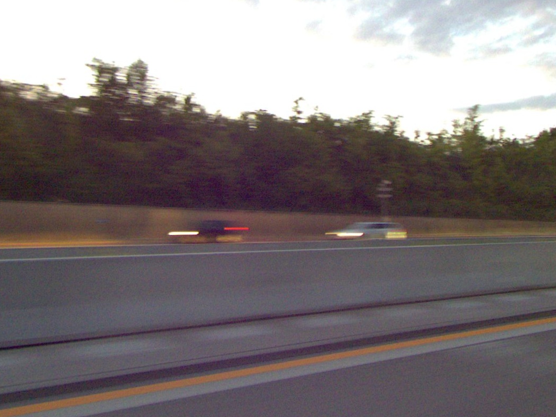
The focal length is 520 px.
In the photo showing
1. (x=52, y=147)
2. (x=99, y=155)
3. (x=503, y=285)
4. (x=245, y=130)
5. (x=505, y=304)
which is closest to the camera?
(x=505, y=304)

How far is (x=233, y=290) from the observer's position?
257 inches

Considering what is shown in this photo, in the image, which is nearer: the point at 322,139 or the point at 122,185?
the point at 122,185

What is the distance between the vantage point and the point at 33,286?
522 cm

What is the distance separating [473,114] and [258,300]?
238 ft

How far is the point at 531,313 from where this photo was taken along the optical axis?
773 cm

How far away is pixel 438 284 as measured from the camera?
8.60m

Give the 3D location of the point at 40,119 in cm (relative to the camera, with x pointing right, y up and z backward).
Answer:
(-1928, 690, -4127)

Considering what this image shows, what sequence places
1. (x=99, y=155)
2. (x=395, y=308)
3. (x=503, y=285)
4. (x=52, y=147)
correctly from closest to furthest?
(x=395, y=308) → (x=503, y=285) → (x=52, y=147) → (x=99, y=155)

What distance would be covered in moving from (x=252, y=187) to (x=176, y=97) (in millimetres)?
9825

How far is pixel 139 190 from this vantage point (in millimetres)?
36840

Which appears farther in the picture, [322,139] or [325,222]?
[322,139]

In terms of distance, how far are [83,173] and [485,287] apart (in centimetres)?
3203

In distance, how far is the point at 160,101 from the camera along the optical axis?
1781 inches

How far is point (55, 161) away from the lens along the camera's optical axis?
35.5 m

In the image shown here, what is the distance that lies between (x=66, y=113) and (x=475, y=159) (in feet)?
153

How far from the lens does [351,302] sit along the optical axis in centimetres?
743

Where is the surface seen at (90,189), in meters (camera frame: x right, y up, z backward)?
(-12.94, 1.25, -35.24)

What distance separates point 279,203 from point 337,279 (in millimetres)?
36098

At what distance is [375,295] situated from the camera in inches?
306

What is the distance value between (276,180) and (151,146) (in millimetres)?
11440

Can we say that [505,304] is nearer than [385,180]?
Yes

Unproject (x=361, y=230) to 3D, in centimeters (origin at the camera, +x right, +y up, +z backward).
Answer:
(564, -144, -3631)
